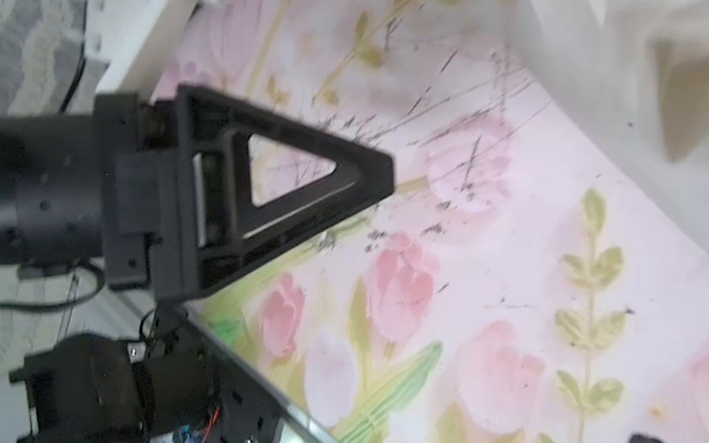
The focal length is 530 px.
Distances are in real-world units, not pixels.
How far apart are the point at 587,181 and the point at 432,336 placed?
0.479 feet

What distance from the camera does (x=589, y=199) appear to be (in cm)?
29.8

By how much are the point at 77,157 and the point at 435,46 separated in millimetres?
248

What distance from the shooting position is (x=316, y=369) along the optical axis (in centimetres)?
44.7

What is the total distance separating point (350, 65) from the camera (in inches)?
16.97

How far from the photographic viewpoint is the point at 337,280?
17.11 inches

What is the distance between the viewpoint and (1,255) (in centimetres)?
21.9

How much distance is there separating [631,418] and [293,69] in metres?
0.364

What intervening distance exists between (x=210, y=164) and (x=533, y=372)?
0.765 ft

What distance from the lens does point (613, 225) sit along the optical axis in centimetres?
28.8

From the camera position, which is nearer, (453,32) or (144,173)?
(144,173)

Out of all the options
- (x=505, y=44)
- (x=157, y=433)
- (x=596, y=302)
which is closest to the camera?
(x=596, y=302)

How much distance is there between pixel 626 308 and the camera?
0.283m

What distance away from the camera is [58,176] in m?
0.211

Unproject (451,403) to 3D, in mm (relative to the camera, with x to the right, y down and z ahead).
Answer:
(68, 112, 361)

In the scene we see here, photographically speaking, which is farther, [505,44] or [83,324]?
[83,324]

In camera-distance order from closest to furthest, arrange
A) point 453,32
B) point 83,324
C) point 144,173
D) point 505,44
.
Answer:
point 144,173
point 505,44
point 453,32
point 83,324

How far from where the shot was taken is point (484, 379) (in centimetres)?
34.4

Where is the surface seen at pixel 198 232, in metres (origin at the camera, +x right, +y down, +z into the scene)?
(-0.049, 0.002, 0.181)

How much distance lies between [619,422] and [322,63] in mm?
333

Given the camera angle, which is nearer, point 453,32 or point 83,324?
point 453,32

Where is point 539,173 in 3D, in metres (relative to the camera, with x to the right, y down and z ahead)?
(0.117, -0.029, 0.319)

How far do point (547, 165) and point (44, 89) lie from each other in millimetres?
582
